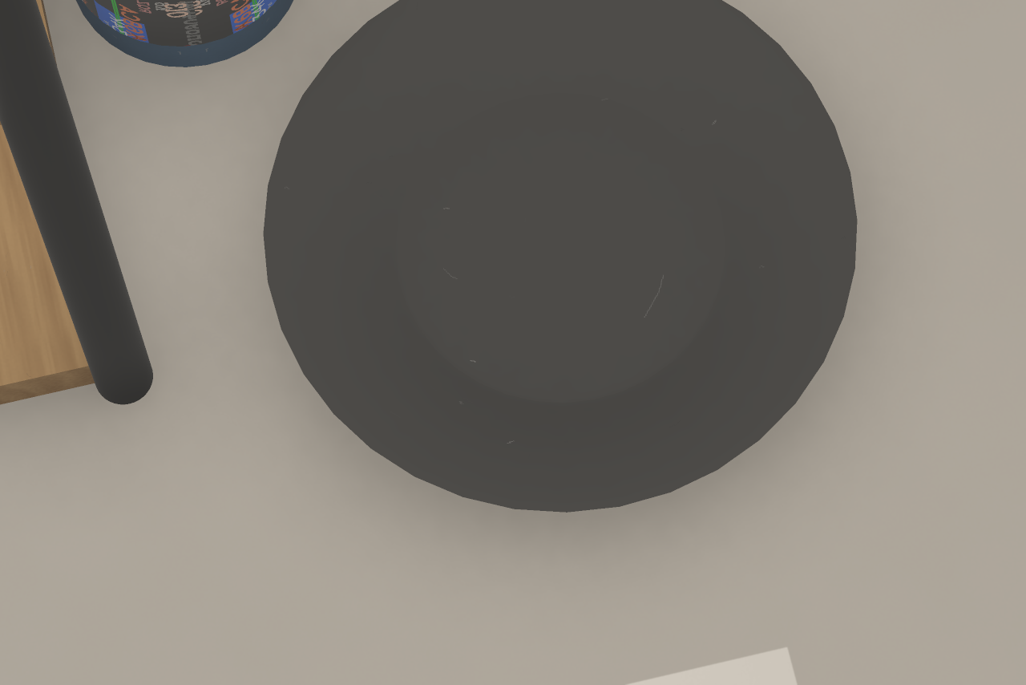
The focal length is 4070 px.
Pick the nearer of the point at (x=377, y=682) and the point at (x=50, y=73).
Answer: the point at (x=50, y=73)
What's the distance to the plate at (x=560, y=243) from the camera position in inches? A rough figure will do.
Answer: 43 inches
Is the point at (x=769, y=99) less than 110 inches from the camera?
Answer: yes
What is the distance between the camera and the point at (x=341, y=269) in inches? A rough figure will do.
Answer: 43 inches
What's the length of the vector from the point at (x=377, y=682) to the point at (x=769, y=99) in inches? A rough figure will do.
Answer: 8 inches
